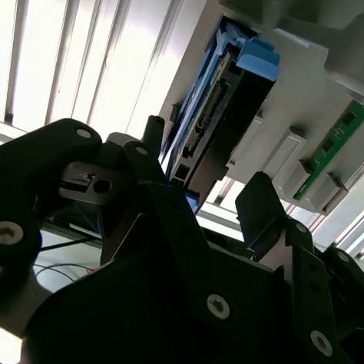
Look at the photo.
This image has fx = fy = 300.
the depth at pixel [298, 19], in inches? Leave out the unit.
9.4
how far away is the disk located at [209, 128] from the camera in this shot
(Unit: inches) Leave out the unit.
5.4
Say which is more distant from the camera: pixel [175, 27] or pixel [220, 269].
pixel [175, 27]
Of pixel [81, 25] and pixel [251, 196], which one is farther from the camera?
pixel [81, 25]
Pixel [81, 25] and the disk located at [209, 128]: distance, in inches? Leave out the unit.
7.6
